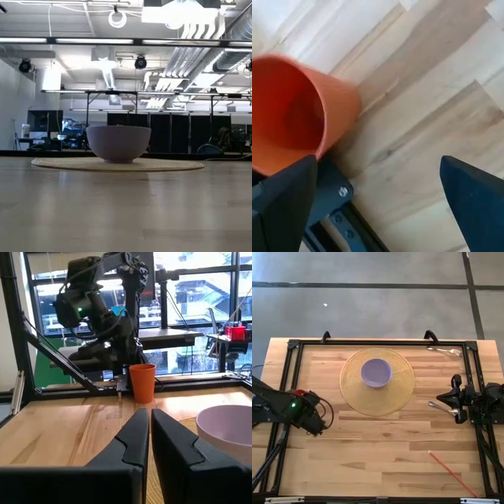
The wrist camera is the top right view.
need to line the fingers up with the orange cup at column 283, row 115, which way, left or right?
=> Left.
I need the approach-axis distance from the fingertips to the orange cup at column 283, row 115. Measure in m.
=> 0.118 m.
